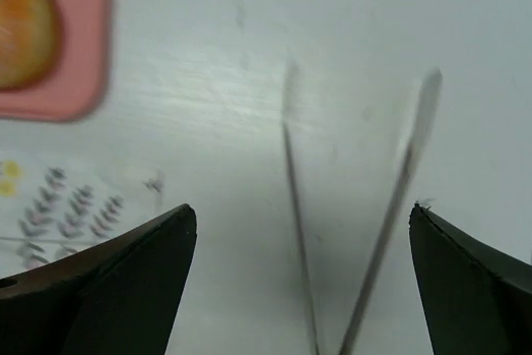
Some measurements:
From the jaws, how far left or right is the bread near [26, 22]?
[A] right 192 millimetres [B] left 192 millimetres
B
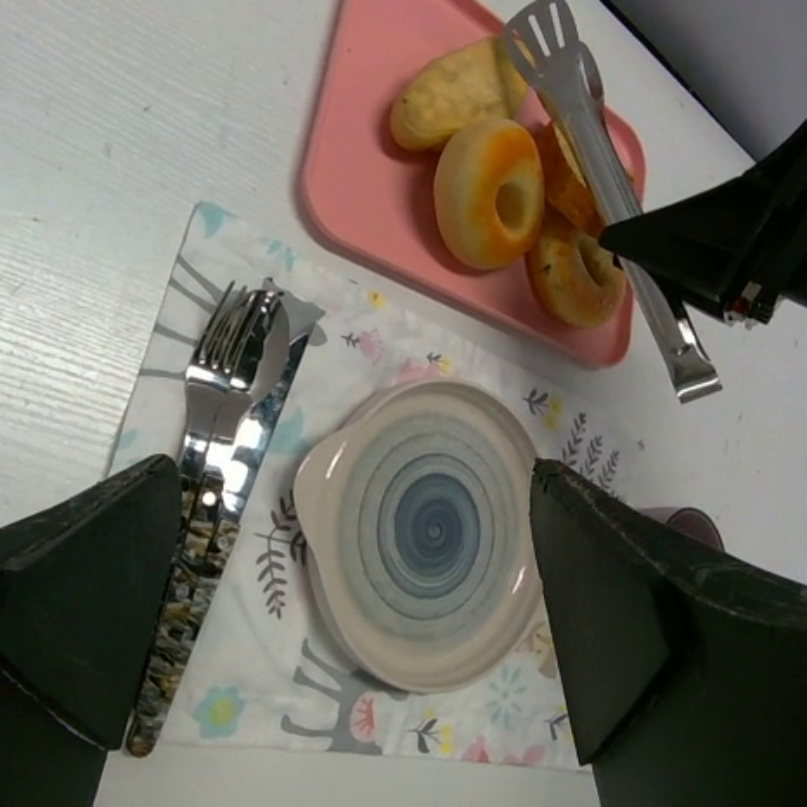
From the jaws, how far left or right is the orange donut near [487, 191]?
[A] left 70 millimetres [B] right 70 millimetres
B
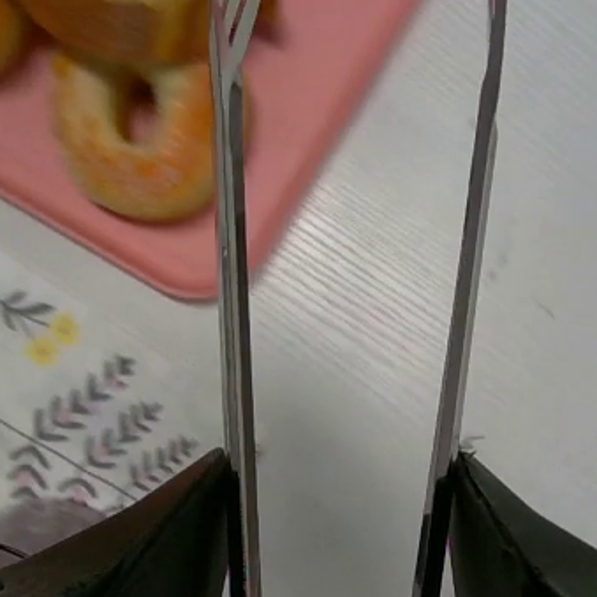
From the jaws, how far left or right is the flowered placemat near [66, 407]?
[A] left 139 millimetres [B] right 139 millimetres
A
